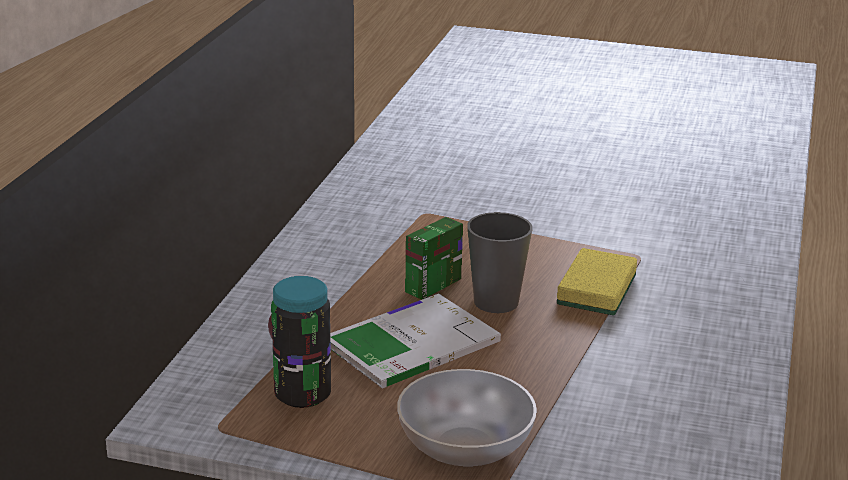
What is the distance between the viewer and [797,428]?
109.20 inches

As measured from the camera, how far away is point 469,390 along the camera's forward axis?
1.484m

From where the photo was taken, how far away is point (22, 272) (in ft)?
5.392

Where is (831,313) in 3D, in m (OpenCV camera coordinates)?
(0.937, 0.169, 3.188)

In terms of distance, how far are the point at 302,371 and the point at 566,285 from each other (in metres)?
0.390

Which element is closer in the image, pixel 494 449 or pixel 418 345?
pixel 494 449

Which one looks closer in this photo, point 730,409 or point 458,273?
point 730,409

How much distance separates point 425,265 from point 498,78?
2.636ft

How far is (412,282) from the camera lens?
1714 millimetres

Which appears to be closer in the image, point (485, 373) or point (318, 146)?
point (485, 373)

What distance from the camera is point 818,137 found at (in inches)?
162.42

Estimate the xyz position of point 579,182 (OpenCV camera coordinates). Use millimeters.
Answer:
(229, -85, 2040)

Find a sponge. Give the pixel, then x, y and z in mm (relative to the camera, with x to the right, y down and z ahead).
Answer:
[597,281], at (214, 51, 1712)

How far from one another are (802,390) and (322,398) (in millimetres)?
1670

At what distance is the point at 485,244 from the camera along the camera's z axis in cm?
163.8

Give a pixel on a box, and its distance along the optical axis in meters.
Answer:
(433, 257), 1.702 meters

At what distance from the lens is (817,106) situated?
4.351 m

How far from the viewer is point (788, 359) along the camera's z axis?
1.611 meters

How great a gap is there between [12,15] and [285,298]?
336.0cm
